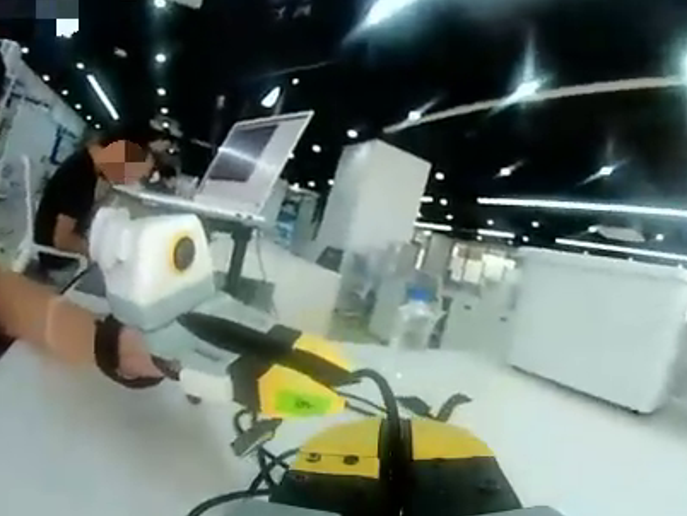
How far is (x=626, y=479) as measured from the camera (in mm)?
240

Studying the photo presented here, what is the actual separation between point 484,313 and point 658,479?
108.26 inches

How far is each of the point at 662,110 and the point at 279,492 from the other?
371.0cm

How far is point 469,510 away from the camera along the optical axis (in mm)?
56

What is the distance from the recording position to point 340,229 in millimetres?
5154

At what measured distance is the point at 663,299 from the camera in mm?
431

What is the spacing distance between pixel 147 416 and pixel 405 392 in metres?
0.342

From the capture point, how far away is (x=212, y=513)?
0.540 feet

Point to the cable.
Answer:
(388, 407)

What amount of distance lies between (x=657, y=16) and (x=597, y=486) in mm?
2736

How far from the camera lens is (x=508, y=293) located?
289.9 cm

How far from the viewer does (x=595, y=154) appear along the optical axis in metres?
3.323

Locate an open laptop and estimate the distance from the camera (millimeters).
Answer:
[248, 158], 803 millimeters

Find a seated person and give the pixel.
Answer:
[101,183]

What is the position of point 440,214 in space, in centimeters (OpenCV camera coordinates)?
(145.5, -66.2, 532.2)

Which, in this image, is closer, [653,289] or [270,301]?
[653,289]

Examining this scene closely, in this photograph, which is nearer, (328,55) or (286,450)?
(286,450)

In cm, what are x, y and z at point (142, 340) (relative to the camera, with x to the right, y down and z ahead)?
(-14.2, 5.7, 22.1)

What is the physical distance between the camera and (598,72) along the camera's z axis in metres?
2.124

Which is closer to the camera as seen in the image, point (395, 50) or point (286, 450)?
point (286, 450)
